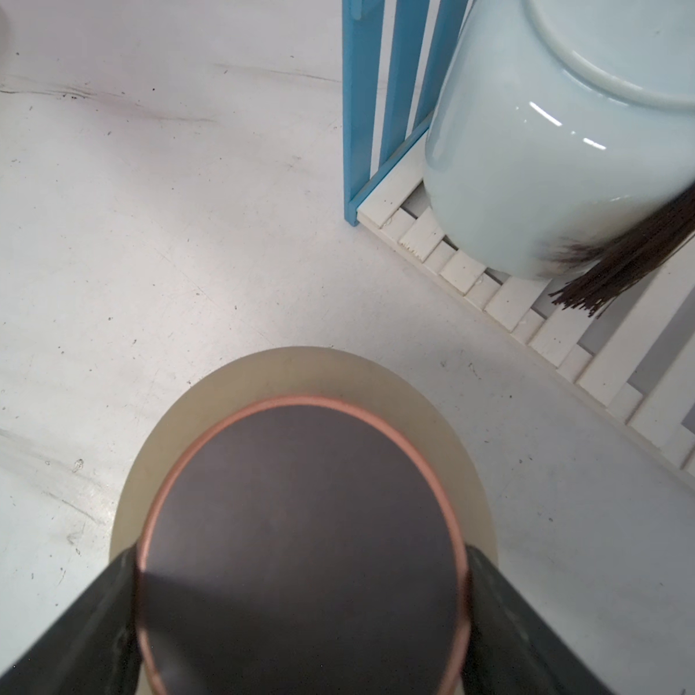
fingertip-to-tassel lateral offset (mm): 139 right
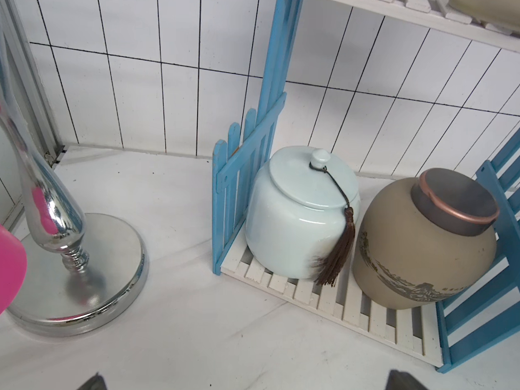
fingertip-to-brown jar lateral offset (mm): 168 right
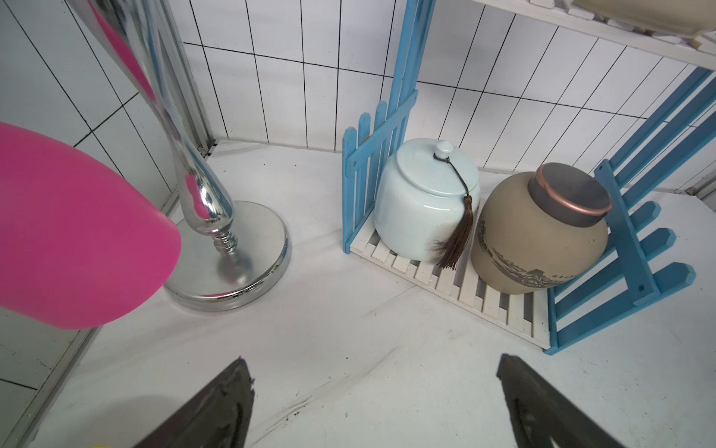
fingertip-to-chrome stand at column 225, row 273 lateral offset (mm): 166 left
